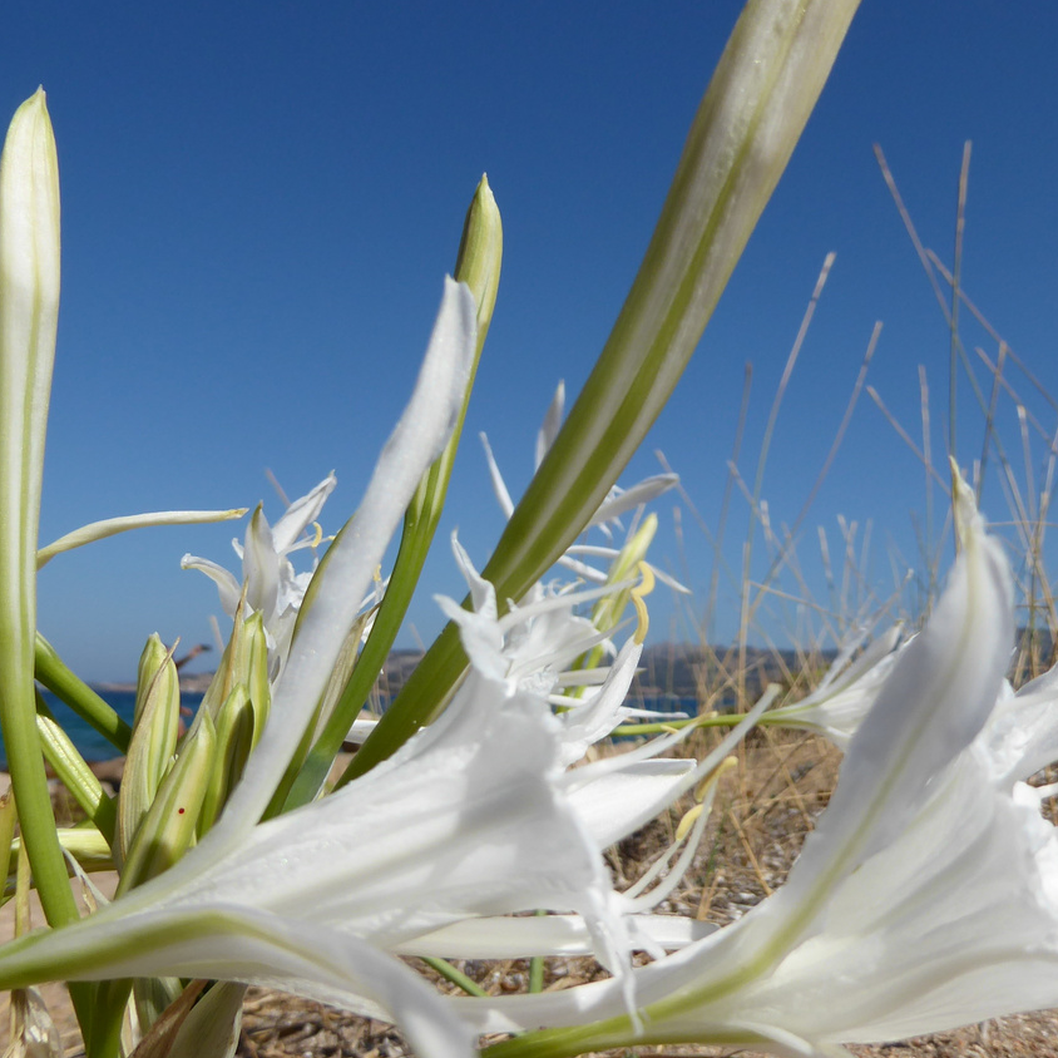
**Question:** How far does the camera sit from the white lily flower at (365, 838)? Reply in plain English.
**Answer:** Seen from the camera, the white lily flower at (365, 838) lies at a depth of 11.4 centimeters.

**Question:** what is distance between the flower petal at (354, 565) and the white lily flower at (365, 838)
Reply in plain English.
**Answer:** Taking depth into account, the flower petal at (354, 565) and the white lily flower at (365, 838) are 2.6 centimeters apart.

